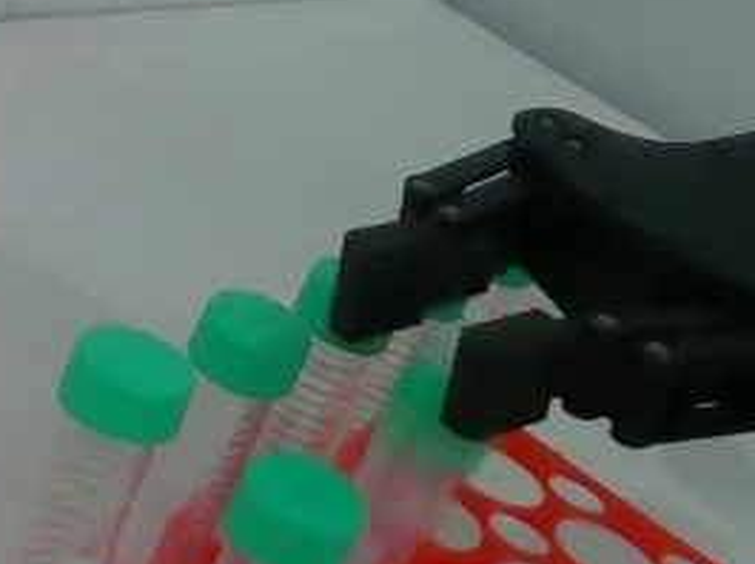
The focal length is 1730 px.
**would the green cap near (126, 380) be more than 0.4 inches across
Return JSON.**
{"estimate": true}

